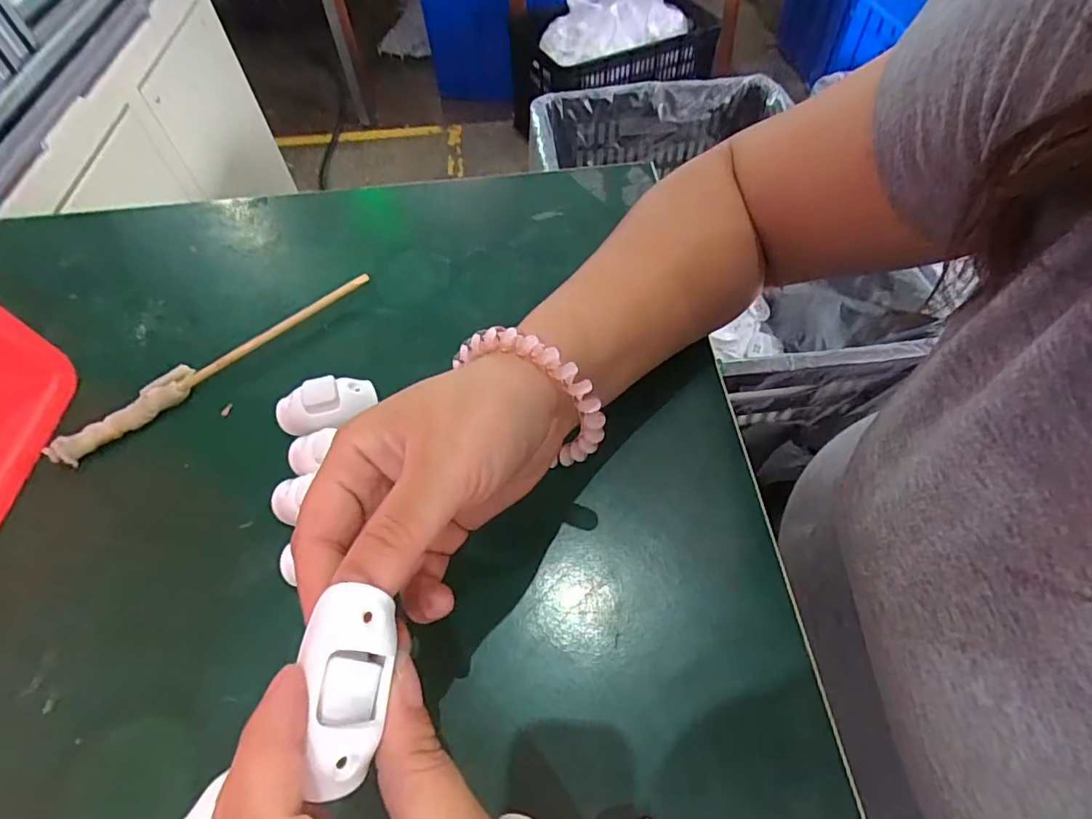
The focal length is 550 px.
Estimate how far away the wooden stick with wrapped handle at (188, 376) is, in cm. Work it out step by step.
Edge pixels: (52, 460), (367, 273)
Real size ≈ 22.1 cm
Apparent size = √((367 − 52)² + (460 − 273)²) = 366 px
Distance = focal length × real size ÷ apparent size = 550 × 22.1 ÷ 366 = 33.2 cm
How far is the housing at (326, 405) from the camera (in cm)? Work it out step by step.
Edge pixels: (275, 416), (376, 392)
Real size ≈ 5.7 cm
Apparent size = √((376 − 275)² + (416 − 392)²) = 104 px
Distance = focal length × real size ÷ apparent size = 550 × 5.7 ÷ 104 = 30.1 cm
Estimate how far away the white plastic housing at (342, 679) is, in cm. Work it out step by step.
Edge pixels: (360, 582), (321, 803)
Real size ≈ 6.2 cm
Apparent size = √((360 − 321)² + (803 − 582)²) = 224 px
Distance = focal length × real size ÷ apparent size = 550 × 6.2 ÷ 224 = 15.2 cm
